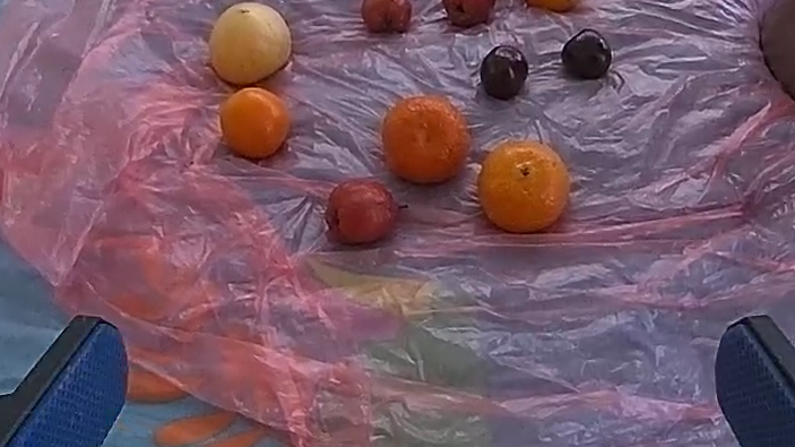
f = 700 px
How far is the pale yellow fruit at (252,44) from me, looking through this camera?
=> ~41.1 centimetres
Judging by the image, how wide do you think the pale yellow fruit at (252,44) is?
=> ~5.2 centimetres
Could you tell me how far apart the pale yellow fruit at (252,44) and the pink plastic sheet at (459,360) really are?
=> ~22.8 centimetres
